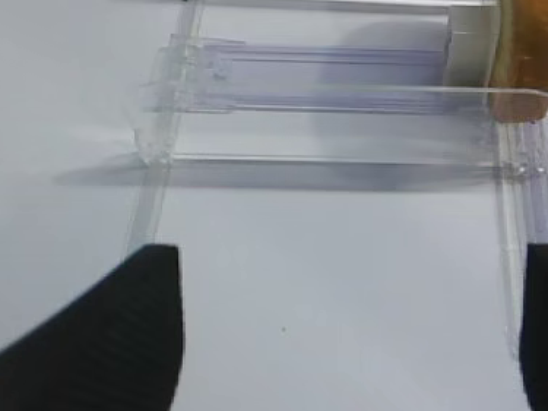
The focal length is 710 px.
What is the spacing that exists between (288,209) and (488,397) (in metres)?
0.11

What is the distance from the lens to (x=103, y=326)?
0.09 meters

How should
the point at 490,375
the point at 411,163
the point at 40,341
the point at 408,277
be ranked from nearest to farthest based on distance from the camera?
the point at 40,341, the point at 490,375, the point at 408,277, the point at 411,163

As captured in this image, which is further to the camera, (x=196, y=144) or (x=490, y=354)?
(x=196, y=144)

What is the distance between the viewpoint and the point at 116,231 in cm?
31.4

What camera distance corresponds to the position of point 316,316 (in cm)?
28.6

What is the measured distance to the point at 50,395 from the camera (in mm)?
78

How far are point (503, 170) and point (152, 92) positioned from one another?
16.8cm

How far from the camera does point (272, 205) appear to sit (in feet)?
1.02

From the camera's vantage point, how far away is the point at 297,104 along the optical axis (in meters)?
0.34

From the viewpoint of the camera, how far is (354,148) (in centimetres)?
32.1

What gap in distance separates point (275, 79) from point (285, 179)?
0.06m

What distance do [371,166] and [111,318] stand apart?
233mm

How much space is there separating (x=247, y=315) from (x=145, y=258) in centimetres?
18.0

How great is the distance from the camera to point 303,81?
34.3cm

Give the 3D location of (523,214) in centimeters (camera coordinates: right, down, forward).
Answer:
(10.6, 0.4, 29.8)

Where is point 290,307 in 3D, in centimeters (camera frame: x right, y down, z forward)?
(0.7, 4.0, 28.9)

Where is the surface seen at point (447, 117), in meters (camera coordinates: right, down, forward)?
(0.081, -0.040, 0.325)

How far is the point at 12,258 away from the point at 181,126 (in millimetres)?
89

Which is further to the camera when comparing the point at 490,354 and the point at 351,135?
the point at 351,135

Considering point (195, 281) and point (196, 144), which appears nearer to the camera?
point (195, 281)

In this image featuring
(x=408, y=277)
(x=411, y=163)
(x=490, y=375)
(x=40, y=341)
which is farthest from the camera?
(x=411, y=163)

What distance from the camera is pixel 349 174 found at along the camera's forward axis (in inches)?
12.42
